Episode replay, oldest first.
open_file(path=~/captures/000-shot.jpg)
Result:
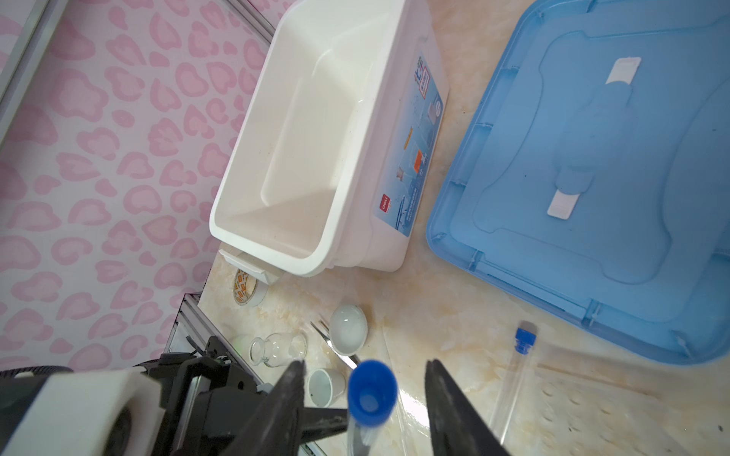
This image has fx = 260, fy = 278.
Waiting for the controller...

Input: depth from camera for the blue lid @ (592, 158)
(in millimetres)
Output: 252 mm.
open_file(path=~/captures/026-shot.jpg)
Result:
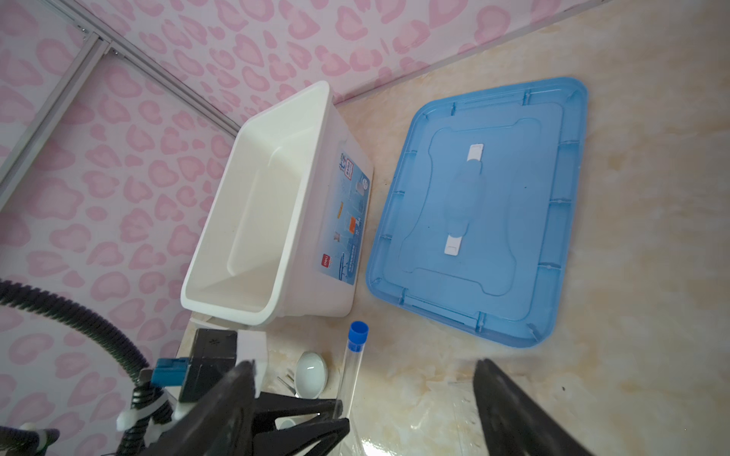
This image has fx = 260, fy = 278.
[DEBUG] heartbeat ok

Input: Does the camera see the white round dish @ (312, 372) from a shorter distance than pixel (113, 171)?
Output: Yep.
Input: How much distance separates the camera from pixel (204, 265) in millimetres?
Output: 416 mm.
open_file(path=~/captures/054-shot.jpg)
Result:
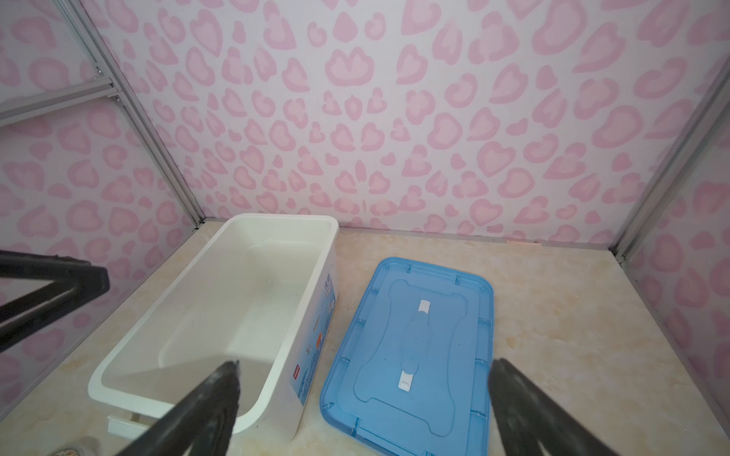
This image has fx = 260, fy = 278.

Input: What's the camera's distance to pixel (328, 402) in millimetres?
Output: 407 mm.
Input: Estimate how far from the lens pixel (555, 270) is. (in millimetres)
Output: 543 mm.
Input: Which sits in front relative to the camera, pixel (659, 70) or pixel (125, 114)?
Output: Pixel (659, 70).
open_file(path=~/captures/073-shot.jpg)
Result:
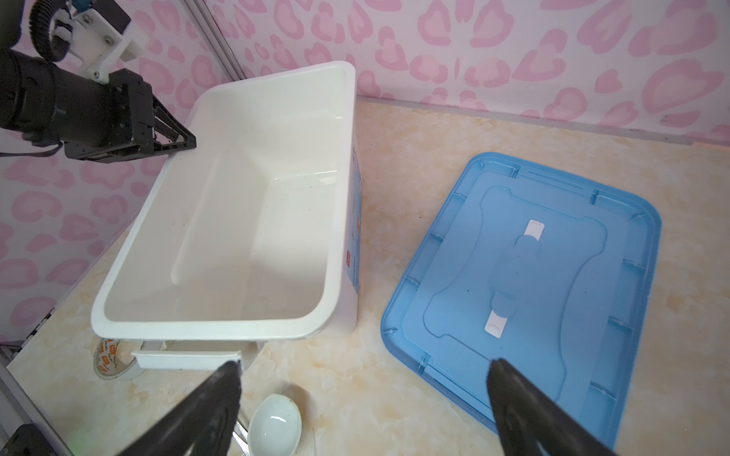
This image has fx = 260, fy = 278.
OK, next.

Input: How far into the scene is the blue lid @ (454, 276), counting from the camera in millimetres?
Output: 345 mm.
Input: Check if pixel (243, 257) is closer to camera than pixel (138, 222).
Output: Nope.
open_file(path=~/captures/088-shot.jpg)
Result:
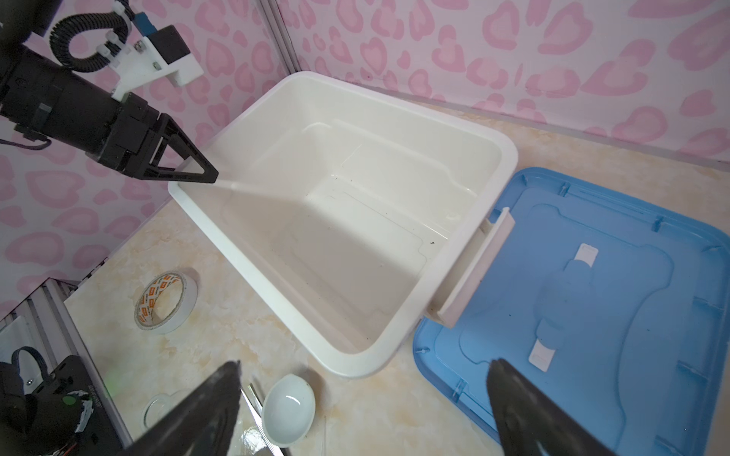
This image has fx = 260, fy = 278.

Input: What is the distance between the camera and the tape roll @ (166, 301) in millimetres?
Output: 432 mm.
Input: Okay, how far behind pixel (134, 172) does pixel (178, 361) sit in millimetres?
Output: 133 mm.
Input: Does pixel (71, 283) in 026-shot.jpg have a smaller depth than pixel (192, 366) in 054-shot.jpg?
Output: Nope.
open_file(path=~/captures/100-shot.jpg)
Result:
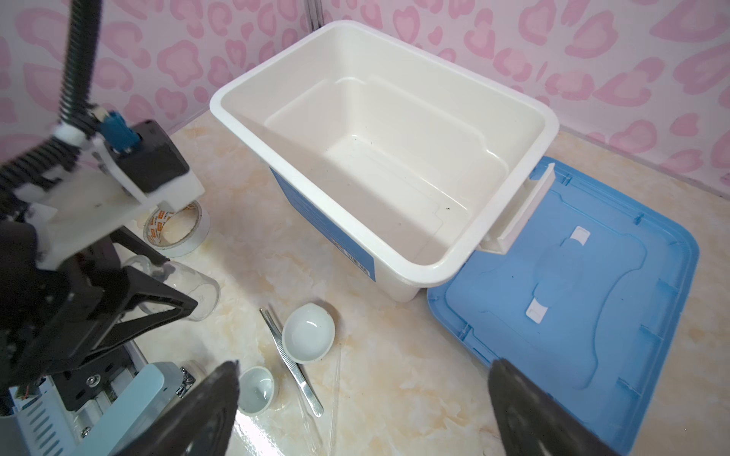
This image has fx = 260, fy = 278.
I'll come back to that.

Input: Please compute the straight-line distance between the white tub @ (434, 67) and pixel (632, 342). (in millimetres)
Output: 391 mm.
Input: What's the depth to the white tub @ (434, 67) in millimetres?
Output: 309 mm.
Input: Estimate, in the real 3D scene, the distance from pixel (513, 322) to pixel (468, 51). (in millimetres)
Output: 508 mm.
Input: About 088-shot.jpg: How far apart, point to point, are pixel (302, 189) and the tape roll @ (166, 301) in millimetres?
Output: 289 mm.
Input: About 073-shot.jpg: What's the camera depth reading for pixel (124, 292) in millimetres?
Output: 250 mm.
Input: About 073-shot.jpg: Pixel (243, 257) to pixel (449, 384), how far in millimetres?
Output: 329 mm.
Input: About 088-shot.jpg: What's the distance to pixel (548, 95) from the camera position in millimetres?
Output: 438 mm.
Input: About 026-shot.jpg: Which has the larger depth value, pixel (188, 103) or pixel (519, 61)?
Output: Pixel (188, 103).
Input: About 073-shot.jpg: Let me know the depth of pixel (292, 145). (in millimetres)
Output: 436 mm.
